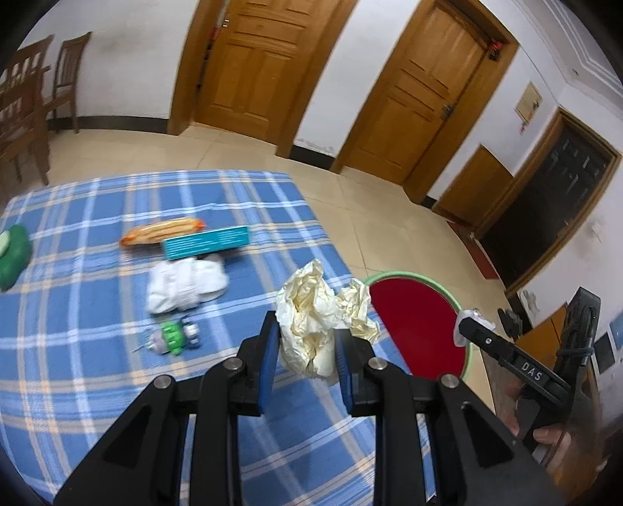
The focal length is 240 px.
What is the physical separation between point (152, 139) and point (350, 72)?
148.0 cm

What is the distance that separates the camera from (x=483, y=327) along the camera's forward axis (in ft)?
0.554

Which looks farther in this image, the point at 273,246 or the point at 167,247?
the point at 273,246

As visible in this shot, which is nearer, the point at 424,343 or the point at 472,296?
the point at 424,343

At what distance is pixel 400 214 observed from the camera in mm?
1827

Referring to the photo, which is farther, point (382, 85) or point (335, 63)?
point (382, 85)

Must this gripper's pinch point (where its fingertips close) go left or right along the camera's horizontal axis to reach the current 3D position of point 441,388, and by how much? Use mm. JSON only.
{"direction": "right", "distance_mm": 43}

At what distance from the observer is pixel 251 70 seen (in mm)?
1377

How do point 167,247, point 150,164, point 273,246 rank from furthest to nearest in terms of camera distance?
1. point 150,164
2. point 273,246
3. point 167,247

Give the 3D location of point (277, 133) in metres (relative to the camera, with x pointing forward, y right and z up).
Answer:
(1.752, -0.256, 1.007)

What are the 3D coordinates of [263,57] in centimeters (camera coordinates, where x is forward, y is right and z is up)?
(130.0, -33.7, 149.6)

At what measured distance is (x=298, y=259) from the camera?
0.300 meters

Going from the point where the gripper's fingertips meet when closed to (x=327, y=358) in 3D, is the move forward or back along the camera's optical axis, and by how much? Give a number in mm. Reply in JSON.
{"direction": "back", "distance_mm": 19}

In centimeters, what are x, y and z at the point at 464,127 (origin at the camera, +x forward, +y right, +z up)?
(153.1, 135.5, 113.4)

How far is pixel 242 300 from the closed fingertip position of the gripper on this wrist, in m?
0.125

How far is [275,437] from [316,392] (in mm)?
59

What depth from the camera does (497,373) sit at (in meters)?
1.040

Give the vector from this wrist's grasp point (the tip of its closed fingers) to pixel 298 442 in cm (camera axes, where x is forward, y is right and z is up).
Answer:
(2.9, -0.9, -12.3)

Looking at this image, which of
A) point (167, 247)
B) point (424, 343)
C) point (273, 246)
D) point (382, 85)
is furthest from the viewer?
point (382, 85)

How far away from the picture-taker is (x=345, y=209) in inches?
60.56

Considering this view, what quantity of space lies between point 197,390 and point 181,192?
12.28 inches

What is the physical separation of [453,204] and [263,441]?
8.633 ft

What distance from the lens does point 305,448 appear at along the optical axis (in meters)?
0.157

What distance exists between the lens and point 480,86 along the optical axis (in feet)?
4.128

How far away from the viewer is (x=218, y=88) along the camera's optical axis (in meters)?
1.473

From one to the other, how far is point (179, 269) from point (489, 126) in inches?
97.15

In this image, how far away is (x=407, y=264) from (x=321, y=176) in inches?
35.21
